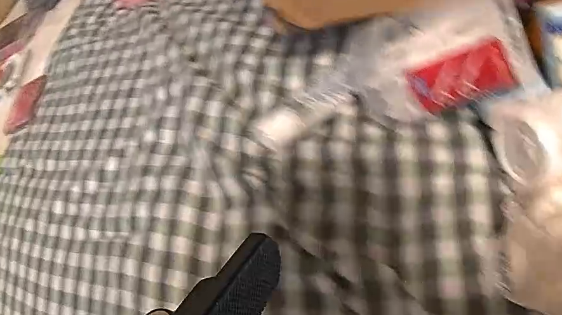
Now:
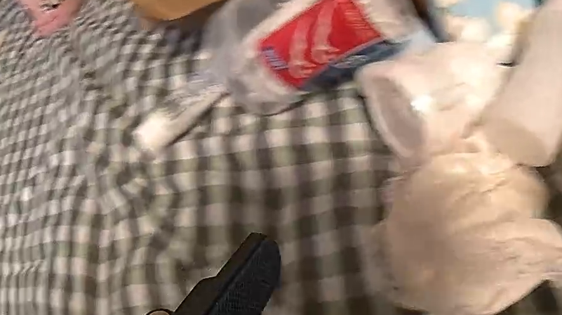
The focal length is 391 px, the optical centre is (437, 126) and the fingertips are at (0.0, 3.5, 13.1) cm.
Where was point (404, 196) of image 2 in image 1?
[525, 218]
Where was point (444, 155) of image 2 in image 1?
[556, 187]
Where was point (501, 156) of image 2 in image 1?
out of view
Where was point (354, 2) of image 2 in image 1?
[502, 53]
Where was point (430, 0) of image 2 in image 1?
[546, 49]
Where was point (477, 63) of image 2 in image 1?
out of view
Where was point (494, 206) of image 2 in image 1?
out of view
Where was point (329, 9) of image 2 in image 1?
[481, 55]
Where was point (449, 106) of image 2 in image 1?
out of view
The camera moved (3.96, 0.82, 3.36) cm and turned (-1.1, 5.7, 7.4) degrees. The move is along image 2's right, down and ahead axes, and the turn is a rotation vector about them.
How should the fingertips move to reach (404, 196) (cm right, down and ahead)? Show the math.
In image 1: (525, 218)
Lens distortion: small
Corrected for the turn = (525, 218) rotated by (1.1, -5.7, -7.4) degrees = (495, 199)
Disparity in x = 495 - 404 = 91 px
Pixels from centre = 495 - 437 = 58 px
Depth = (focal length × move right - pixels from centre × move ahead) / disparity = (391 × 3.96 - 58 × 3.36) / 91 = (1548.36 - 194.88) / 91 = 1353.48 / 91 = 14.9 cm
Right of the camera = (x - centre x) × depth / focal length = (404 - 437) × 14.9 / 391 = -1.3 cm
Down from the camera = (y - centre y) × depth / focal length = (196 - 126) × 14.9 / 391 = 2.7 cm
Offset = (right, down, depth) - fingertips = (-1.3, 2.7, 14.9) - (0.0, 3.5, 13.1) = (-1.3, -0.8, 1.8) cm
Would the fingertips close on that exact spot? no
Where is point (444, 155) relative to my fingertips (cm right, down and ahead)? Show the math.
In image 1: (556, 187)
Lens distortion: too large to triangulate
Depth ≈ 14.5 cm
Right of the camera = (x - centre x) × depth / focal length = (444 - 437) × 14.5 / 391 = 0.3 cm
Down from the camera = (y - centre y) × depth / focal length = (155 - 126) × 14.5 / 391 = 1.1 cm
Offset = (right, down, depth) - fingertips = (0.3, 1.1, 14.5) - (0.0, 3.5, 13.1) = (0.3, -2.4, 1.4) cm
Would the fingertips close on that exact spot? no
